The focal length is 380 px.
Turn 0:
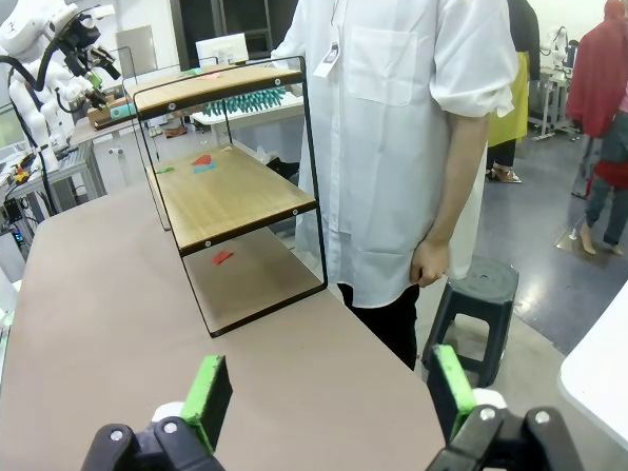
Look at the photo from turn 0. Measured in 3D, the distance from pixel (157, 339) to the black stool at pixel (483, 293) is 3 ft.
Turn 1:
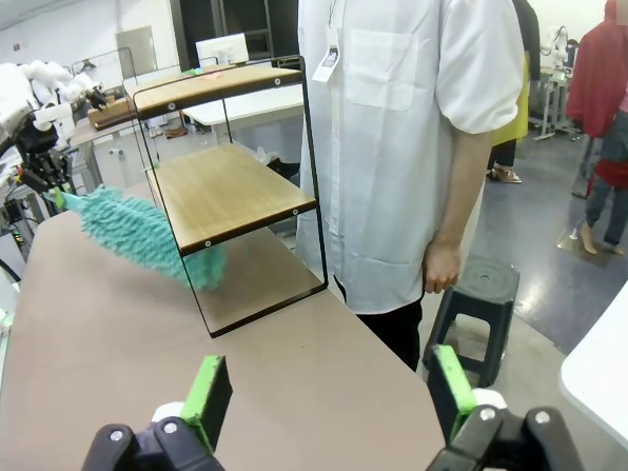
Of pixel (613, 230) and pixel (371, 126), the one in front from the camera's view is pixel (371, 126).
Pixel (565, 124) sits 12 ft from the camera.
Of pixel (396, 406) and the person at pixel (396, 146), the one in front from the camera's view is pixel (396, 406).
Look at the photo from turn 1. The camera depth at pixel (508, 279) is 4 ft.
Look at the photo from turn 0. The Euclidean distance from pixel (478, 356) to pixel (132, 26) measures 22 ft.
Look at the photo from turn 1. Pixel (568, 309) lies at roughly 5 ft from the camera.
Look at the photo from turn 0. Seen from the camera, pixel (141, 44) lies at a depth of 18 ft.
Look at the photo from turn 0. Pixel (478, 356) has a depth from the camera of 5 ft.
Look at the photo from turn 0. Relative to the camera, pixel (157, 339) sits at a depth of 2 ft.
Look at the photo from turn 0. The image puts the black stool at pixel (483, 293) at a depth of 4 ft.
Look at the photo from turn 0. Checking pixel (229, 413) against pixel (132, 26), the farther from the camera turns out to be pixel (132, 26).
